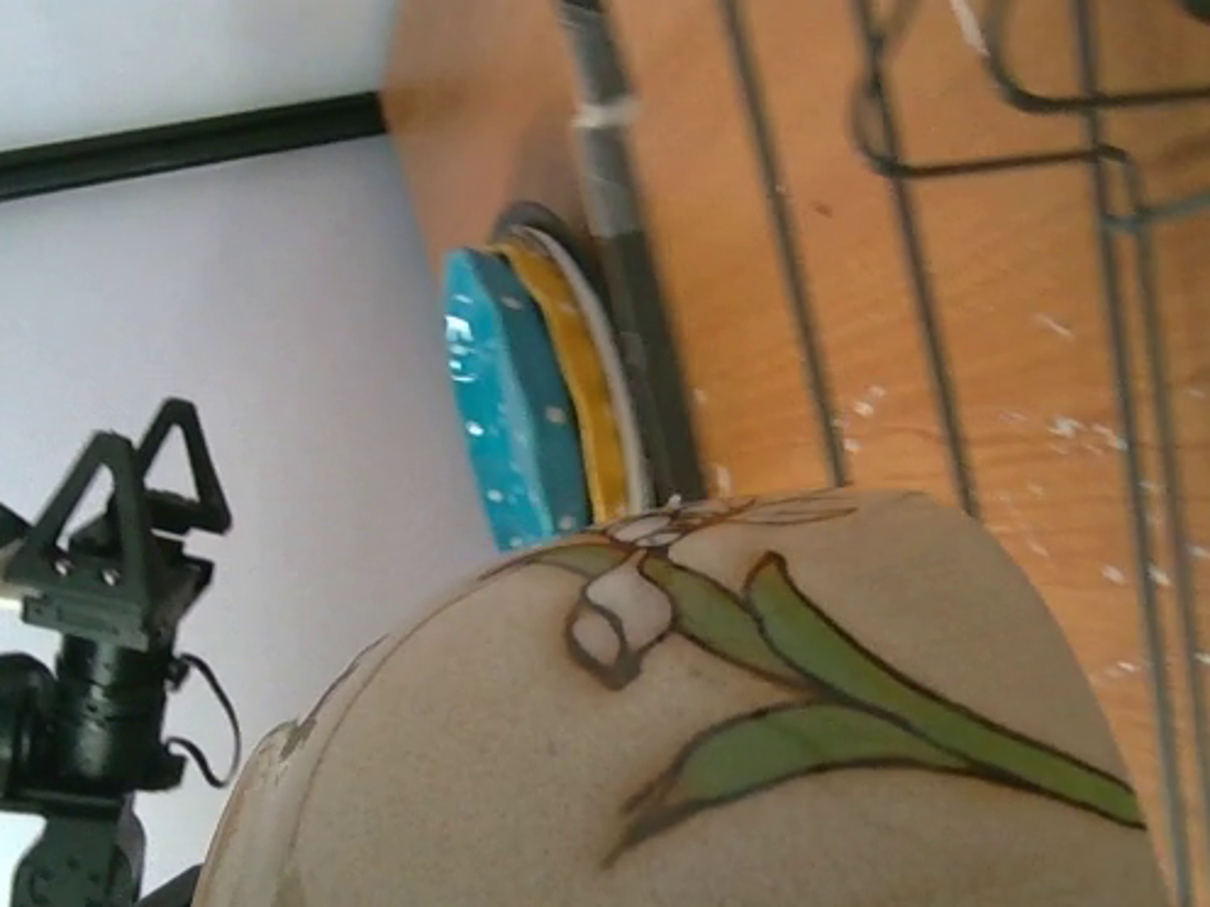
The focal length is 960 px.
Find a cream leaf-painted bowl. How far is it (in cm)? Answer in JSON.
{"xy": [720, 842], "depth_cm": 6.3}
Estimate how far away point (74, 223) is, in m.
0.80
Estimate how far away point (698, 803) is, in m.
0.07
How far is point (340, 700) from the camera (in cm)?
8.6
